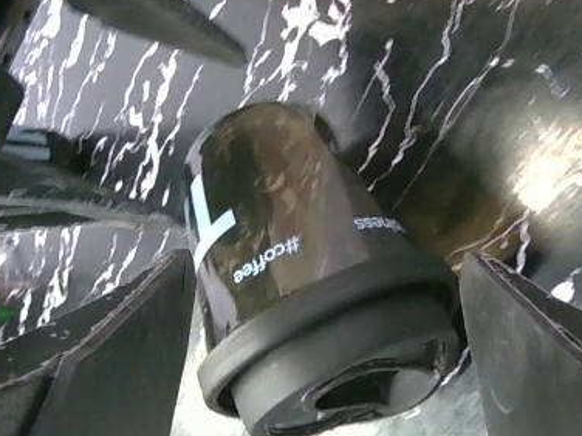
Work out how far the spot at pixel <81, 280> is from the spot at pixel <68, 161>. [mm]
87 millimetres
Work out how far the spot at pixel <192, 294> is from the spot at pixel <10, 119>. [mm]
140 millimetres
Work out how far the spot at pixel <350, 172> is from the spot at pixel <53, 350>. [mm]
121 millimetres
